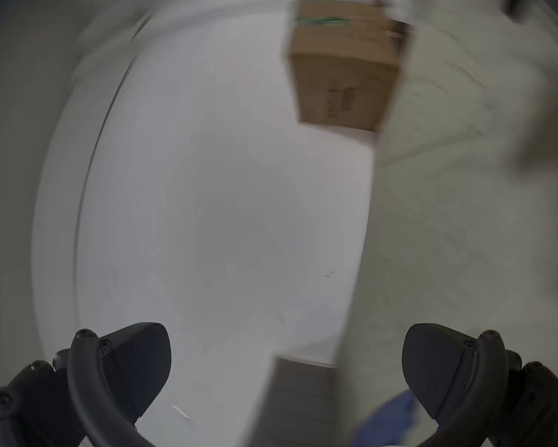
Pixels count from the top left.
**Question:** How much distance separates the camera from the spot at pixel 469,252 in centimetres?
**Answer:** 25.6 cm

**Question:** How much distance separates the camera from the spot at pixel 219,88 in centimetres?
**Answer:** 132.9 cm

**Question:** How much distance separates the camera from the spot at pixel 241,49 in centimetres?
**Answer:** 133.8 cm

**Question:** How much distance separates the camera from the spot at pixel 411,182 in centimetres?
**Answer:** 54.0 cm

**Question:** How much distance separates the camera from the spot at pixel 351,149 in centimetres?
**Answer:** 119.3 cm

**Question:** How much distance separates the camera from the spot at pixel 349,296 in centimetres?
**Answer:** 98.5 cm

